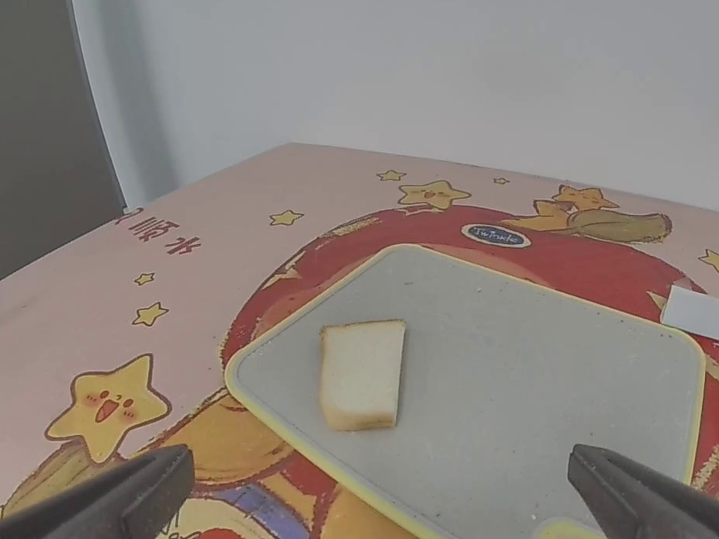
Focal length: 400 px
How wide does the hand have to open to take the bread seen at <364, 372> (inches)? approx. 1.8 in
